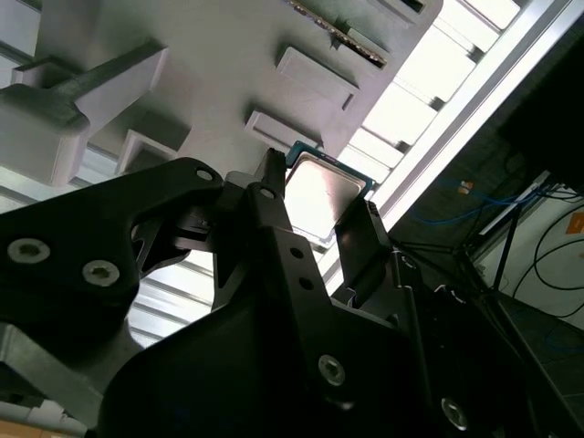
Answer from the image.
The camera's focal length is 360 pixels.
**Question:** Is the spot at (67, 151) out past 27 centimetres from the camera?
**Answer:** no

**Question:** Is the spot at (126, 31) out past 41 centimetres from the camera?
**Answer:** no

**Question:** Is the spot at (489, 114) out past 60 centimetres from the camera?
**Answer:** no

**Question:** Is the spot at (158, 75) out past 40 centimetres from the camera?
**Answer:** no

**Question:** Is the spot at (401, 244) out past 70 centimetres from the camera?
**Answer:** yes

